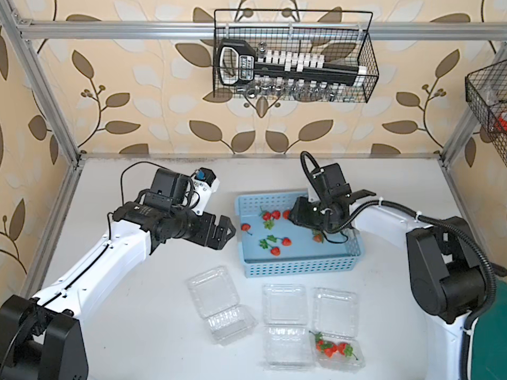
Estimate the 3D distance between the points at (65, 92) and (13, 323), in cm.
82.8
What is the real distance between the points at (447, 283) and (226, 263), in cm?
52.1
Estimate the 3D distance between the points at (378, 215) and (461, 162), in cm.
71.0
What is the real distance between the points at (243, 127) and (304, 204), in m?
0.374
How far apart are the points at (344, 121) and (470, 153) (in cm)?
39.0
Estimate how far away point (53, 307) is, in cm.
45.3
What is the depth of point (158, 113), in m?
1.153
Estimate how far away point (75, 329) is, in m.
0.434
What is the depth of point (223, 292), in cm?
94.6
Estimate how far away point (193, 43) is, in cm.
99.0
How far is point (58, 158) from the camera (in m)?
1.209
